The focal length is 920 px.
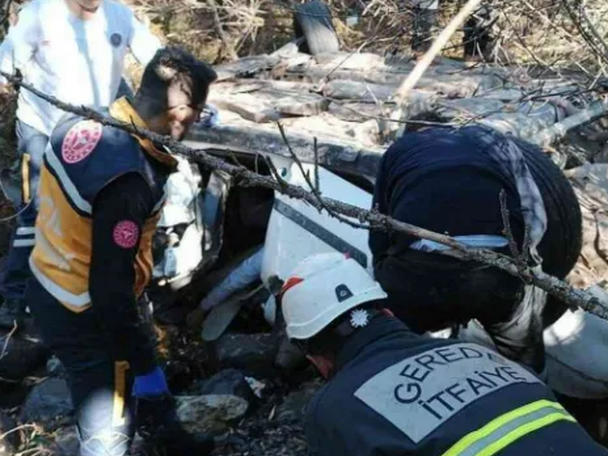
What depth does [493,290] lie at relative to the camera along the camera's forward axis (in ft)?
9.27

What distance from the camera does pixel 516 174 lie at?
2.90 metres

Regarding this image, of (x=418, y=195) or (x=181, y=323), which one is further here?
(x=181, y=323)

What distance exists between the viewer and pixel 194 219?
4.17 m

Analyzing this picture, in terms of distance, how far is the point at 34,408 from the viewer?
3798mm

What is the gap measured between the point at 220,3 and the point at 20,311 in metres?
4.04

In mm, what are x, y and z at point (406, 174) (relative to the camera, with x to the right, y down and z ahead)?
(328, -169, 2915)

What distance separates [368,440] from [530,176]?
1468 millimetres

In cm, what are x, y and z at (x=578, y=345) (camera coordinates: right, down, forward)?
(103, 44, 344)

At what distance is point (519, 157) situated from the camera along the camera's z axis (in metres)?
2.96

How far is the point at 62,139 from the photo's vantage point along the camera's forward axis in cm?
281

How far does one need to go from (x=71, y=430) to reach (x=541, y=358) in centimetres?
184

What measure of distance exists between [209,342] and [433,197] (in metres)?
1.75

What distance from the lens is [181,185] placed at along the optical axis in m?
4.15

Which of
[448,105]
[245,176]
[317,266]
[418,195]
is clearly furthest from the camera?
[448,105]

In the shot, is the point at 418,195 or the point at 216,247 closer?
the point at 418,195

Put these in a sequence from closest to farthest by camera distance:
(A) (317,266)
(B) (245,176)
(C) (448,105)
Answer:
(B) (245,176) → (A) (317,266) → (C) (448,105)

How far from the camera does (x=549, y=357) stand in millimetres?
3478

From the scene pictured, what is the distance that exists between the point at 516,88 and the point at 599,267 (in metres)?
0.88

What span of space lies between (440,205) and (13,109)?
4.44 metres

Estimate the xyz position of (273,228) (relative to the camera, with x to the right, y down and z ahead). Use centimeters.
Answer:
(-13, 0, 389)

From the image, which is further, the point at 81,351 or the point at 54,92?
the point at 54,92

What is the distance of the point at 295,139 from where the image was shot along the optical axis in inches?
157
